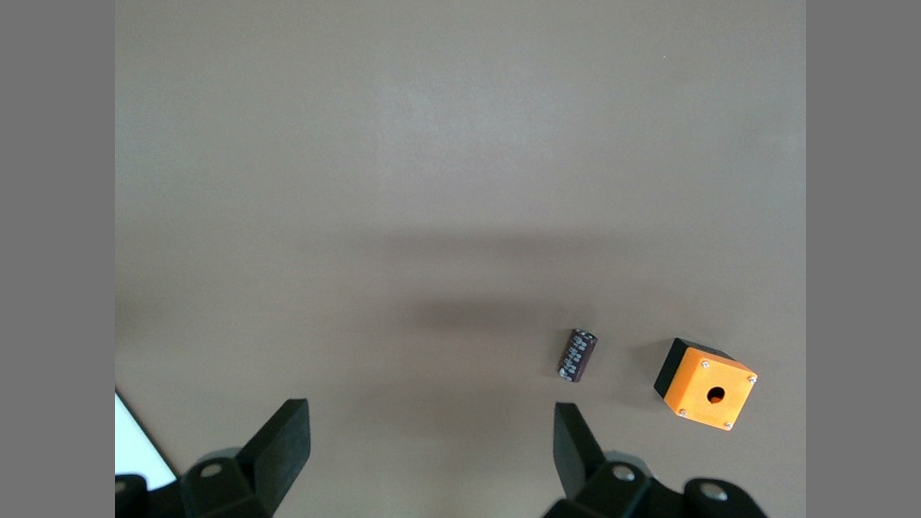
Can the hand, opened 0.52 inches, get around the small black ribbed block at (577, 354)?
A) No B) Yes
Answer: A) No
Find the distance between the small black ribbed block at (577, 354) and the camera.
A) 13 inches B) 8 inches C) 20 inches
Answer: C) 20 inches
